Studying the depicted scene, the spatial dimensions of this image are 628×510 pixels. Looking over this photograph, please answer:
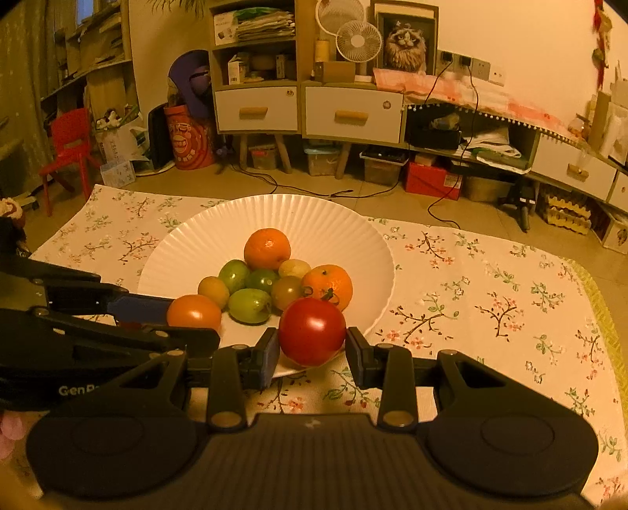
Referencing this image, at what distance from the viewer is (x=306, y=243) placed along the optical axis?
0.282 meters

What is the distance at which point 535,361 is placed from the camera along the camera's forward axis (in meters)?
0.181

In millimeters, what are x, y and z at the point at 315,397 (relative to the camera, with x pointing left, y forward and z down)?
(-3, 184, 88)

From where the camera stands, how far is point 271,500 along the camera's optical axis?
3.4 centimetres

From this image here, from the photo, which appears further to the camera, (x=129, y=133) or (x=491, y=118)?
(x=129, y=133)

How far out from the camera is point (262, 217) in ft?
0.975

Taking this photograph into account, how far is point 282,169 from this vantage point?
1.244 metres

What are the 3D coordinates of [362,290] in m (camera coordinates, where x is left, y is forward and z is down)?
(-0.039, 0.219, 0.018)

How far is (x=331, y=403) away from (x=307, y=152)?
1.103 meters

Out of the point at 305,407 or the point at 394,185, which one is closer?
the point at 305,407

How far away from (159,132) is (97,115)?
0.558 m

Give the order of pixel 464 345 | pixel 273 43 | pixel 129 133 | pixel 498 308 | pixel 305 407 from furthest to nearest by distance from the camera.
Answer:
1. pixel 129 133
2. pixel 273 43
3. pixel 498 308
4. pixel 464 345
5. pixel 305 407

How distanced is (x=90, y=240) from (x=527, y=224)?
1.289m

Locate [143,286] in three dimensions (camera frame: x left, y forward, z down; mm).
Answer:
(138, 211, 16)

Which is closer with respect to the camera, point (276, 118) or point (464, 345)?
point (464, 345)

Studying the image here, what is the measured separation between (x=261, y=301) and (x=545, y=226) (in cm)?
127.5

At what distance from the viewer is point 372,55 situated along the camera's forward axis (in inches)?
35.26

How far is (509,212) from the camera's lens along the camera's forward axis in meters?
1.002

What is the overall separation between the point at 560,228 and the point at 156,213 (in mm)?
1442

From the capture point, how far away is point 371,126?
0.974 m

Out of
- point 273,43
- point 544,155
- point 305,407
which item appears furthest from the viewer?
point 273,43

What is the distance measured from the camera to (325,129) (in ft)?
3.385

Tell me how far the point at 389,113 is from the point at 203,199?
2.714 ft
